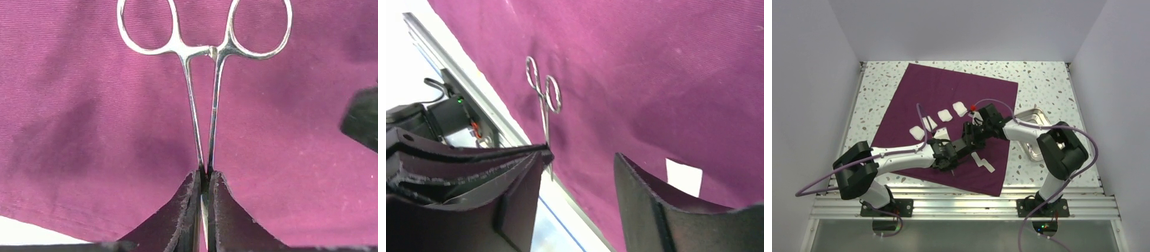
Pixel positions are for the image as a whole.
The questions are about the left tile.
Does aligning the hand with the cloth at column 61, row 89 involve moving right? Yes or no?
No.
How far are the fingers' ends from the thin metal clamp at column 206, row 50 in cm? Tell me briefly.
Around 5.8cm, I'd say.
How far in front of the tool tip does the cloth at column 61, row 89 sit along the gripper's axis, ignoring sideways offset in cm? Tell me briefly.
3.0cm forward.
